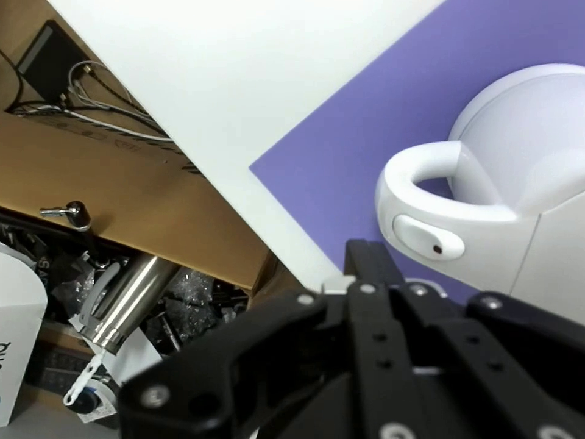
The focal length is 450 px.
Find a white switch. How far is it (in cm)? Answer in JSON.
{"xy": [435, 242], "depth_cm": 21.7}
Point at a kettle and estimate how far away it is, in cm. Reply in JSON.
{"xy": [551, 230], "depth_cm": 19.9}
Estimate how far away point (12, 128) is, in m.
1.008
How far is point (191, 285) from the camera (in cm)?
93.5
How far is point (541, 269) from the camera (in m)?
0.207
